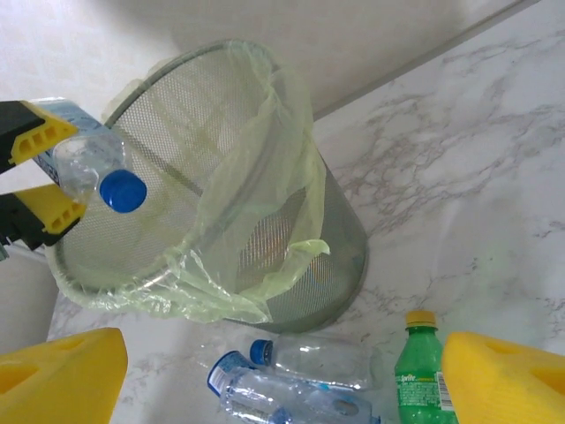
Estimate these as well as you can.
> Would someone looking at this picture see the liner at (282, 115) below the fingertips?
No.
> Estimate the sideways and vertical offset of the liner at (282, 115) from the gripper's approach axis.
To line the gripper up with the liner at (282, 115) in its own frame, it should move 0.2 cm to the left and 3.4 cm up.
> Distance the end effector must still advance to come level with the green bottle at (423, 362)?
About 17.1 cm.
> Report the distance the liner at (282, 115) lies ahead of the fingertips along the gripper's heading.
Approx. 17.5 cm.
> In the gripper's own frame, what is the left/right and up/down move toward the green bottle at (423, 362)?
13.1 cm to the right and 19.2 cm down should do it.
